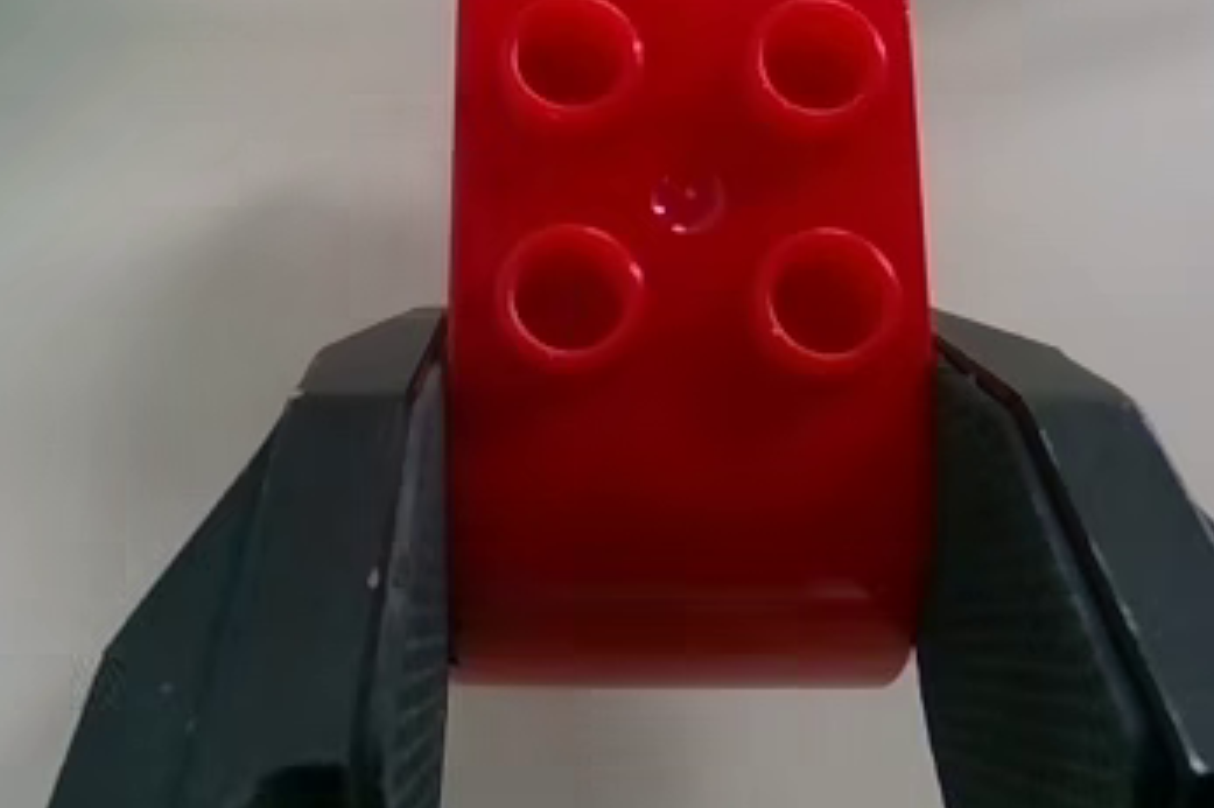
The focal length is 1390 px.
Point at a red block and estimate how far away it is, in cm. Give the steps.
Position in the image: (687, 211)
Edge pixels: (453, 281), (925, 281)
Size in pixels = 925 - 453 = 472 px
Real size ≈ 3.0 cm
Depth = focal length * real size / size in pixels = 1390 * 3.0 / 472 = 8.8 cm
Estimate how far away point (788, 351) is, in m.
0.086
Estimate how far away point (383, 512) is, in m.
0.071
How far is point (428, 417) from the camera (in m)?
0.082
